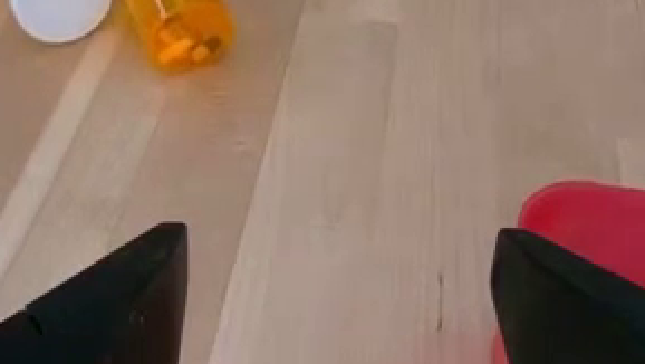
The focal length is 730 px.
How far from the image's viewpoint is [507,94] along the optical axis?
32.0 centimetres

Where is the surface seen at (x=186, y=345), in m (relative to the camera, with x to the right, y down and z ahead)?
(-0.047, 0.055, 0.247)

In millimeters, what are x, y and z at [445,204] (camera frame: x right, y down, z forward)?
(47, 8, 286)

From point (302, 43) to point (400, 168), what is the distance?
0.08m

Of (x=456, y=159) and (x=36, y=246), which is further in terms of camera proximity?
(x=456, y=159)

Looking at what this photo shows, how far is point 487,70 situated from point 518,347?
0.804 ft

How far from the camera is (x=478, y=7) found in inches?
13.87

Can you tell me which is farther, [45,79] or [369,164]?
[45,79]

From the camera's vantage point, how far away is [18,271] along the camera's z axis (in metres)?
0.26

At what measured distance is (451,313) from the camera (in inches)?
10.20

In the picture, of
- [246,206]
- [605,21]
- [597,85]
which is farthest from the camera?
[605,21]

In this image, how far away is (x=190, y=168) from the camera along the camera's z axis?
0.951 feet

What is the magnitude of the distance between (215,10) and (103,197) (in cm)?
9.6

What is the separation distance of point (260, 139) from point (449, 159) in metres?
0.08

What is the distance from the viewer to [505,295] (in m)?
0.10

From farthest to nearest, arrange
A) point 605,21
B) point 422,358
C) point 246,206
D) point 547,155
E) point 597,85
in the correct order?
point 605,21
point 597,85
point 547,155
point 246,206
point 422,358

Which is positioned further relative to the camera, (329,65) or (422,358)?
(329,65)

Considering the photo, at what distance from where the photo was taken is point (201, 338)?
249 millimetres

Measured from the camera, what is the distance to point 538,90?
1.059 ft

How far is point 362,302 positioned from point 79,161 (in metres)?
0.13

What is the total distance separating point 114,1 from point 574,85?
22.0cm

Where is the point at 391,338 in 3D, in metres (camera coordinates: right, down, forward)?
(0.023, 0.053, 0.253)

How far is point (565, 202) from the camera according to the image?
21.2 centimetres
